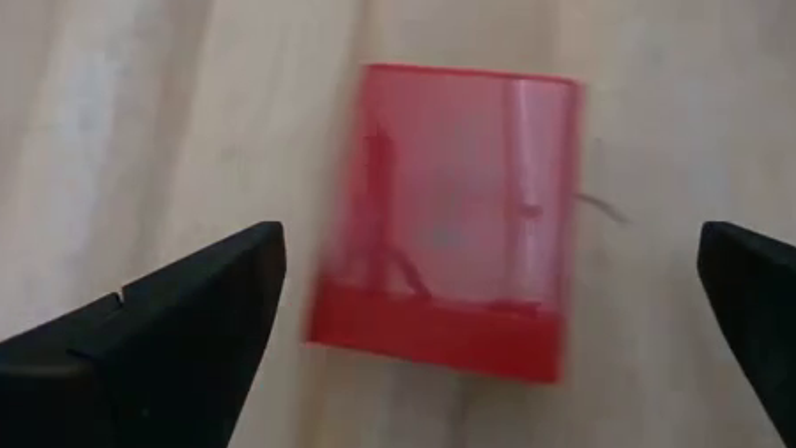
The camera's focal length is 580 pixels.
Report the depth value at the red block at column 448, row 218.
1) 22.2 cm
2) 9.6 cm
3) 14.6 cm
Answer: 2
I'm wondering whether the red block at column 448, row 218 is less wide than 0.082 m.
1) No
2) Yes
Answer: 2
